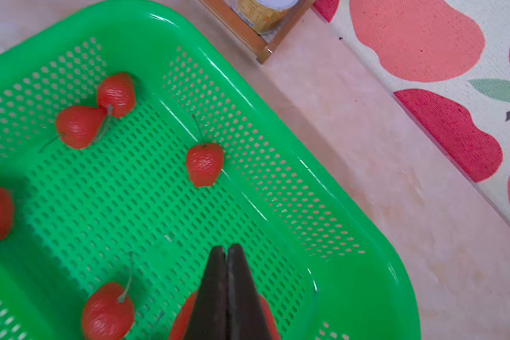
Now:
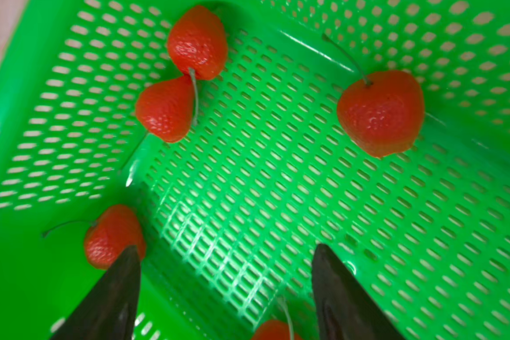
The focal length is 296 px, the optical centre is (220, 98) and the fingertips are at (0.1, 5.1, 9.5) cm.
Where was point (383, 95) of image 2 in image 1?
[208, 151]
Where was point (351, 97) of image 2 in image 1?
[194, 150]
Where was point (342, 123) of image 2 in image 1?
[185, 165]
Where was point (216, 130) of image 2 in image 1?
[105, 152]
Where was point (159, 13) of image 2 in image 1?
[105, 66]
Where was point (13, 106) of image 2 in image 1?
out of view
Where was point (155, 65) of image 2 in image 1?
[81, 94]
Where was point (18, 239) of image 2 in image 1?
out of view
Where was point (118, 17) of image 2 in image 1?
[88, 57]
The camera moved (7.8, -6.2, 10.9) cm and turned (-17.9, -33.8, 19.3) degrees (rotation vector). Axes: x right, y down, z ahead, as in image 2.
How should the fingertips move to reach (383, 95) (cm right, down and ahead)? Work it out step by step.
In image 1: (208, 151)
Lens distortion: small, but non-square pixels can throw off triangulation
Depth by eye ≈ 14.6 cm
Right of the camera = (x - centre x) × depth / focal length = (383 - 220) × 14.6 / 296 = 8.0 cm
Down from the camera = (y - centre y) × depth / focal length = (95 - 98) × 14.6 / 296 = -0.1 cm
From the fingertips = (right, down, depth) - fingertips = (8.0, -0.1, 14.6) - (0.1, 5.1, 9.5) = (7.9, -5.2, 5.1) cm
Between the fingers? no
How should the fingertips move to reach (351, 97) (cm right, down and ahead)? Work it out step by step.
In image 1: (194, 150)
Lens distortion: small, but non-square pixels can throw off triangulation
Depth by eye ≈ 15.6 cm
Right of the camera = (x - centre x) × depth / focal length = (351 - 220) × 15.6 / 296 = 6.9 cm
Down from the camera = (y - centre y) × depth / focal length = (97 - 98) × 15.6 / 296 = -0.1 cm
From the fingertips = (right, down, depth) - fingertips = (6.9, -0.1, 15.6) - (0.1, 5.1, 9.5) = (6.8, -5.2, 6.1) cm
Between the fingers? no
